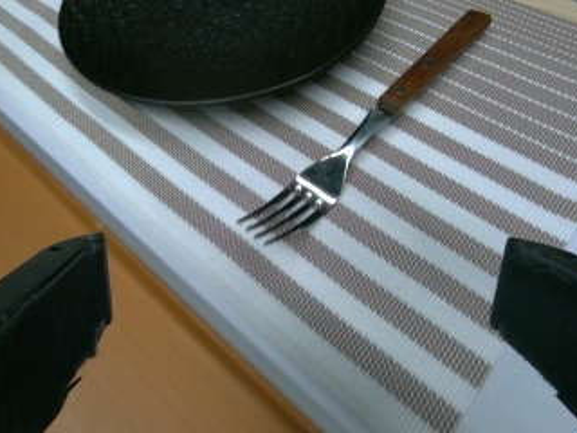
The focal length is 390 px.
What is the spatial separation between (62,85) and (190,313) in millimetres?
184

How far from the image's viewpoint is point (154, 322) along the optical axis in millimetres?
164

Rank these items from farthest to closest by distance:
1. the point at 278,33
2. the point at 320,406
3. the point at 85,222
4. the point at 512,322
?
the point at 278,33 → the point at 85,222 → the point at 320,406 → the point at 512,322

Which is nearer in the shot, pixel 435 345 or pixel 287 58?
pixel 435 345

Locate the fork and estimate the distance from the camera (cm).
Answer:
(366, 127), 20.7 cm

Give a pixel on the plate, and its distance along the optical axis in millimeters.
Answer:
(217,42), 244 millimeters

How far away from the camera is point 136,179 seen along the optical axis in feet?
0.674

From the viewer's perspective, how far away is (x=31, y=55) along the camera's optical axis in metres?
0.258

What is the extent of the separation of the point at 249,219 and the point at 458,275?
0.320 feet

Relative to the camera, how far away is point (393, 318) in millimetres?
168

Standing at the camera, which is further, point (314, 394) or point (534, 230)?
point (534, 230)

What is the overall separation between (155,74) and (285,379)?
0.179 m

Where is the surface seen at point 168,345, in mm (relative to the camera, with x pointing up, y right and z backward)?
(-54, -50, -160)

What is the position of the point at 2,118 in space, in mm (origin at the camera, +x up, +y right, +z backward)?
(62, -179, -232)

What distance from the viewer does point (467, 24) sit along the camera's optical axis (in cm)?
24.2

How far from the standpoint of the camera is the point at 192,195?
19.9 cm

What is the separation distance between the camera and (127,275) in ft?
0.572

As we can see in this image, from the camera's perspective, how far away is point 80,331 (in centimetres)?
7.1

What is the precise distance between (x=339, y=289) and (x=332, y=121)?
96 mm
